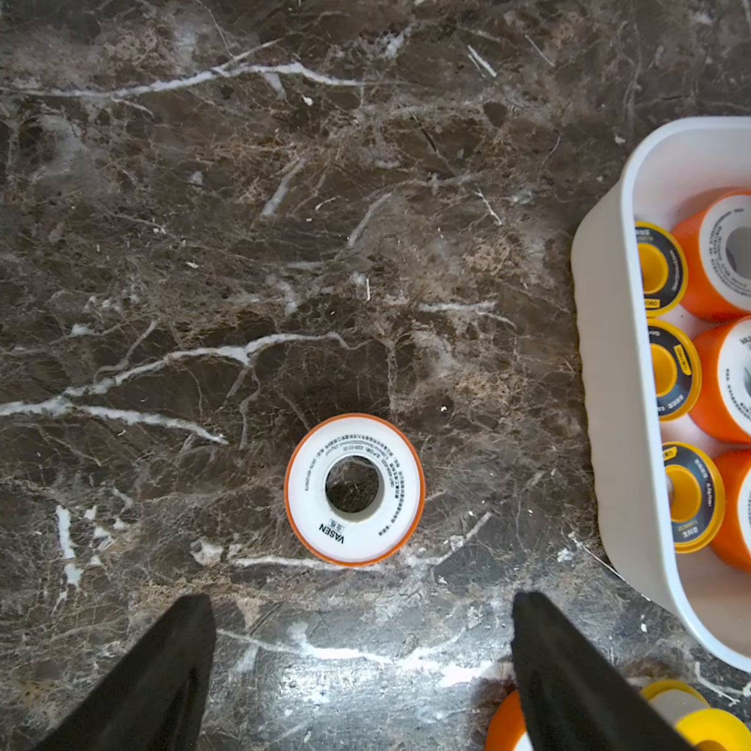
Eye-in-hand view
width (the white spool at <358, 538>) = 71 mm
